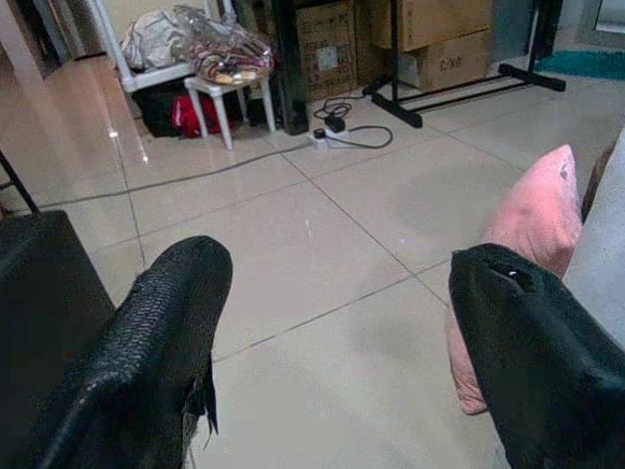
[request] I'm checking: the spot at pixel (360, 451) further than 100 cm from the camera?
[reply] no
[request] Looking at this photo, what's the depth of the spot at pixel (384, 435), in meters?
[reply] 0.737 m
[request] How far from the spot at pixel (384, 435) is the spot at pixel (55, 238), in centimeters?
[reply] 68.7 cm
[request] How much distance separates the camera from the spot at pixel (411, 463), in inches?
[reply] 27.5 in
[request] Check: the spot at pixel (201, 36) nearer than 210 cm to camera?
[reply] yes
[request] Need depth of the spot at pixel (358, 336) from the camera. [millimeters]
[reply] 905 mm
